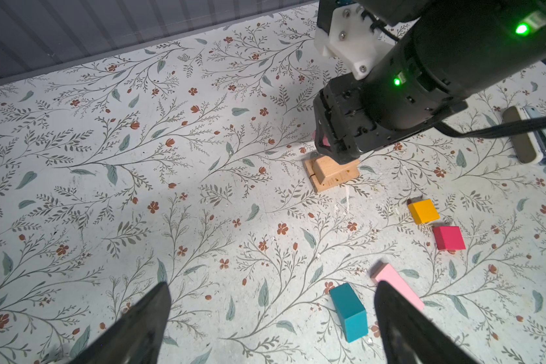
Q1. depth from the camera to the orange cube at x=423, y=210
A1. I'd say 12.8 inches.

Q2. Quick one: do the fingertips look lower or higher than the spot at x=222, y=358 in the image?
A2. In the image, the fingertips appear higher than the spot at x=222, y=358.

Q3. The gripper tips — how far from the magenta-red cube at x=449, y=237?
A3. Roughly 13.2 inches.

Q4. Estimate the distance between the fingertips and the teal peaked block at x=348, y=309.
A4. Roughly 8.9 inches.

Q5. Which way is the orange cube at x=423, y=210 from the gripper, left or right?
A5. That's right.

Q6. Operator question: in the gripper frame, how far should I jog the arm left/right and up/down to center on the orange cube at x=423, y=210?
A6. The sideways and vertical offset from the gripper's axis to the orange cube at x=423, y=210 is 9.0 inches right and 4.3 inches down.

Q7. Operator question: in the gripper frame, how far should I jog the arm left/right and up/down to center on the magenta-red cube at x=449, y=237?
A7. It's 10.0 inches right and 5.2 inches down in the gripper's frame.

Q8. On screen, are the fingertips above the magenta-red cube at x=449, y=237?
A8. No.

